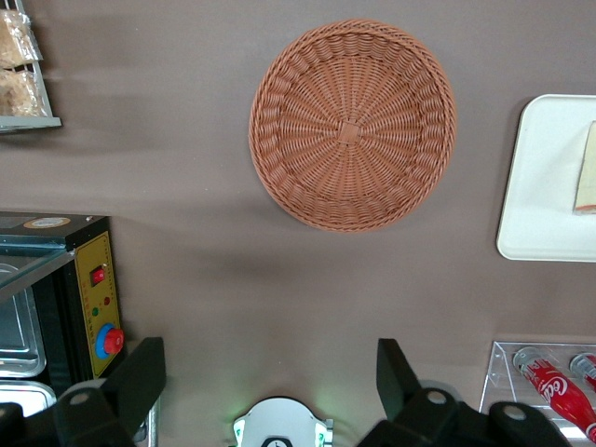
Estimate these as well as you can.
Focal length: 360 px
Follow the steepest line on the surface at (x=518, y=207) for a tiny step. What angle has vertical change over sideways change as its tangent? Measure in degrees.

1 degree

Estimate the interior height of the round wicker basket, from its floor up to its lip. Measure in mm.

45 mm

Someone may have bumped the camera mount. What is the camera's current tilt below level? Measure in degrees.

74 degrees

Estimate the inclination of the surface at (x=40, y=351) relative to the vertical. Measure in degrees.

81 degrees

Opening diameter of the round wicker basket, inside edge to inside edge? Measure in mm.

277 mm

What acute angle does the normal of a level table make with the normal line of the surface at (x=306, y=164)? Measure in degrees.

2 degrees

